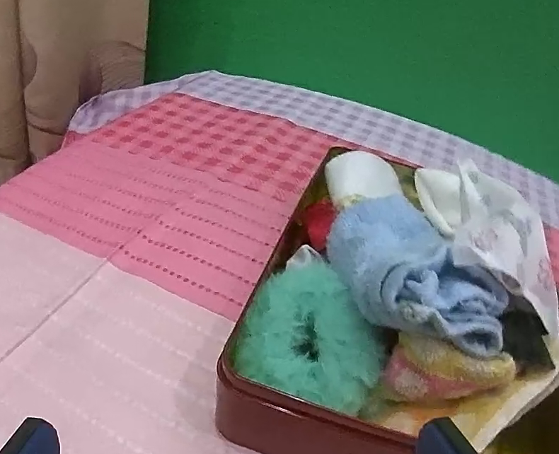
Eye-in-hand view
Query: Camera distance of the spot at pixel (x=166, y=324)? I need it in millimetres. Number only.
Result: 235
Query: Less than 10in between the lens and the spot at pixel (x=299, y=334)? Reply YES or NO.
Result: YES
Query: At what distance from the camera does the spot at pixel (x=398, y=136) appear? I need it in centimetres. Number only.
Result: 50.6
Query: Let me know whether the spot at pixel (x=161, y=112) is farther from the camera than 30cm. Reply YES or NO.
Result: YES
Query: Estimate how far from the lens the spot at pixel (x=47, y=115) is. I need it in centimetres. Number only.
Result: 50.9
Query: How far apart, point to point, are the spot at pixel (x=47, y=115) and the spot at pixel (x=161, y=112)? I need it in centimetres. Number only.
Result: 17.1
